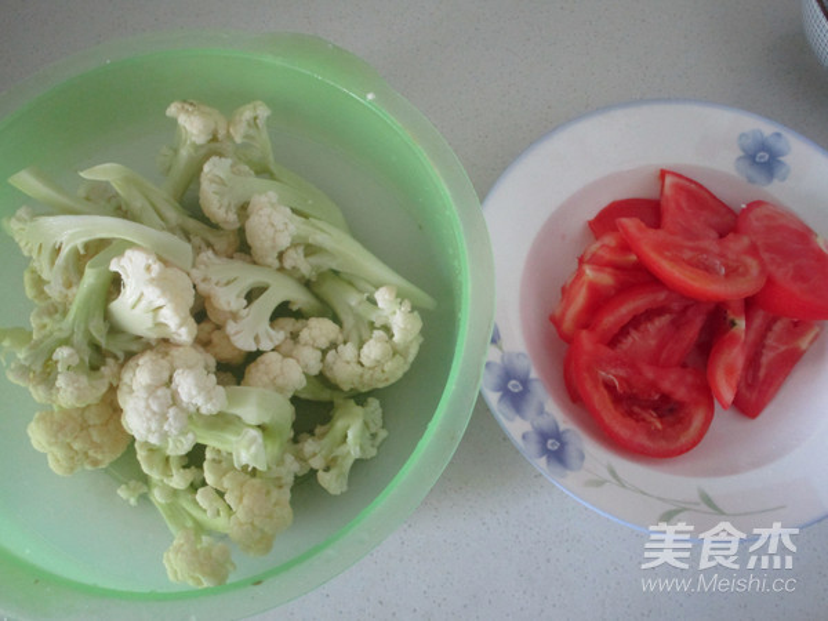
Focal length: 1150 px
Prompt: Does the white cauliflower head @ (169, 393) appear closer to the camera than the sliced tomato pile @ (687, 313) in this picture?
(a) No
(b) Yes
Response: b

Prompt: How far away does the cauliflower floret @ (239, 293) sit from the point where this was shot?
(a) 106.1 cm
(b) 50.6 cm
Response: b

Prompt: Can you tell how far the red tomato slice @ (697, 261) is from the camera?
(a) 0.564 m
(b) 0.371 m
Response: a

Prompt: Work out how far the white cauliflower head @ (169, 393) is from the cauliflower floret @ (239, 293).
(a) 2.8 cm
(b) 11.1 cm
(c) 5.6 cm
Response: c

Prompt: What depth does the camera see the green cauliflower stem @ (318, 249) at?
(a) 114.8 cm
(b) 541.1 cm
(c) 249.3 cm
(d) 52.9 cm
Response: d

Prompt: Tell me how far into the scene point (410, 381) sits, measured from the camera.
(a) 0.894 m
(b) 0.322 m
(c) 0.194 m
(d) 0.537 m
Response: d

